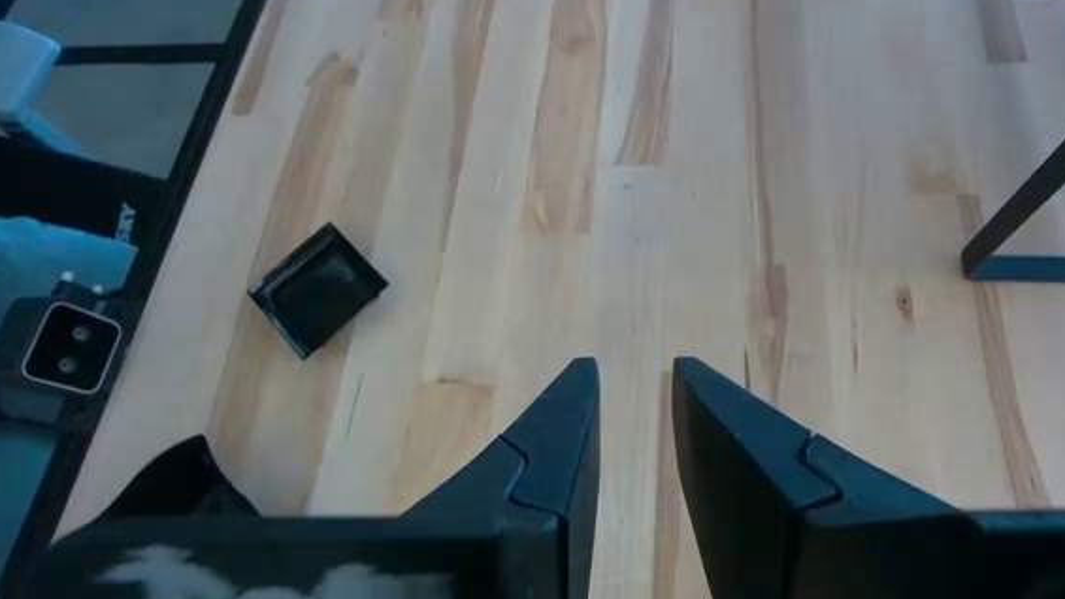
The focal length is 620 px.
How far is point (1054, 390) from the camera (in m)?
0.296
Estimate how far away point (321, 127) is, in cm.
41.7
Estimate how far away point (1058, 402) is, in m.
0.294
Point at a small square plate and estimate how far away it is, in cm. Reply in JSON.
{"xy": [317, 287], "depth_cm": 35.6}
